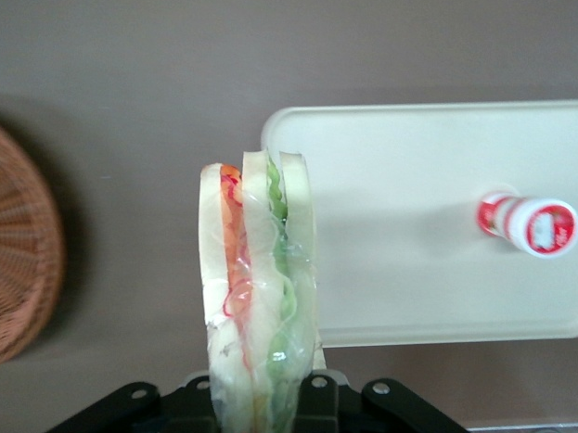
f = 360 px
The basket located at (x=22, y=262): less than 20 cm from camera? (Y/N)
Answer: N
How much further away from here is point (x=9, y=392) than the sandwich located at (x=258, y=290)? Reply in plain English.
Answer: Something like 30.5 cm.
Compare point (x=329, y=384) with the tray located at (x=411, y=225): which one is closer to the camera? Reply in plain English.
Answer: Point (x=329, y=384) is closer.
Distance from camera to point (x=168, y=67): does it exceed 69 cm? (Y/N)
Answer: N
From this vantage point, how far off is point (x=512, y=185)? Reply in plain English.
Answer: Roughly 38.2 cm from the viewpoint.
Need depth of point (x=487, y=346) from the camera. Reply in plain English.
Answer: Around 41.5 cm.
